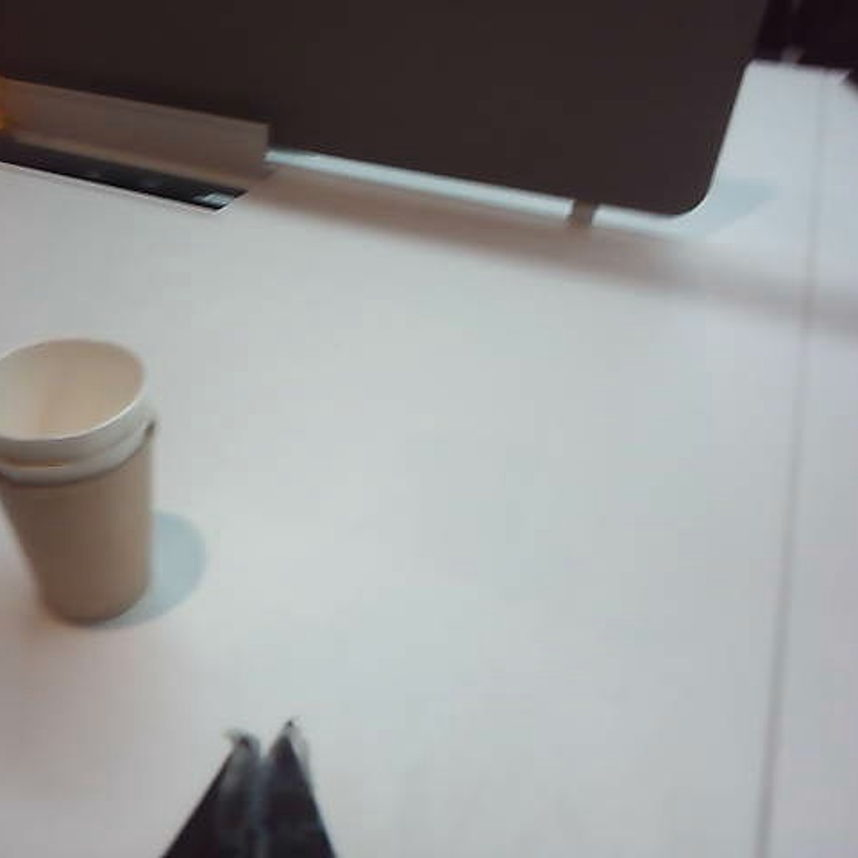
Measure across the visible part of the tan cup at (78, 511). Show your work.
Actual span ≈ 13.1 cm
Edge pixels: (45, 344), (100, 619)
Span in the image = √((100 - 45)² + (619 - 344)²) = 280 px
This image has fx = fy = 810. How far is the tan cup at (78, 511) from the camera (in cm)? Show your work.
Distance from the camera = focal length · actual span / span in the image = 810 · 13.1 / 280 = 37.9 cm
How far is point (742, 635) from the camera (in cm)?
38.9
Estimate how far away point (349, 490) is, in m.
0.464
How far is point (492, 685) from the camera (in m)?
0.364
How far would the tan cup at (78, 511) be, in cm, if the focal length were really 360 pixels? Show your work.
Distance from the camera = focal length · actual span / span in the image = 360 · 13.1 / 280 = 16.8 cm
